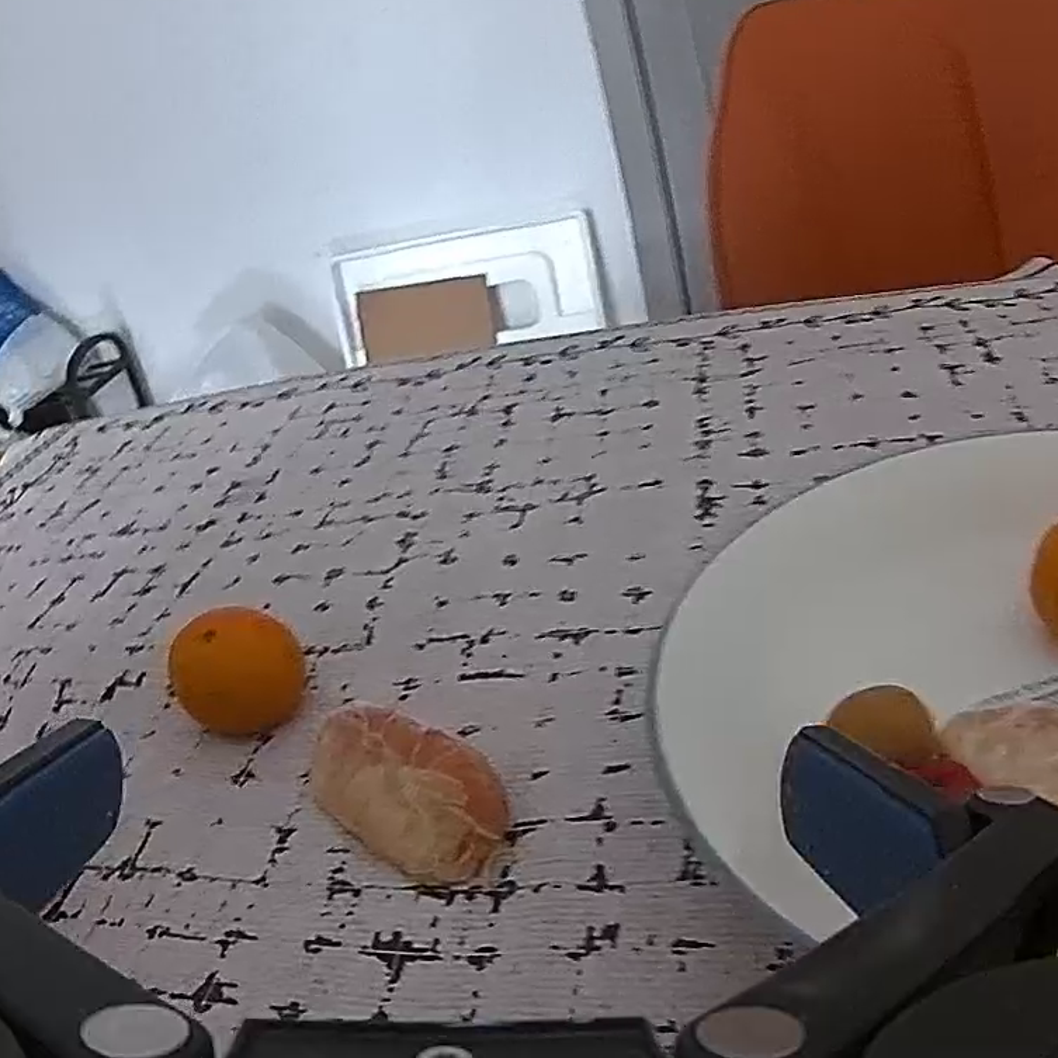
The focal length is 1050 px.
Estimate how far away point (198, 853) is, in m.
0.270
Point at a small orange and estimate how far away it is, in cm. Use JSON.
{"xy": [232, 665], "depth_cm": 30.4}
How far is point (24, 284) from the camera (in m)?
2.024
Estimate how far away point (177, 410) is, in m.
0.622
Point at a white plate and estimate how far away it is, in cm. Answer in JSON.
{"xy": [895, 569], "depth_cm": 27.4}
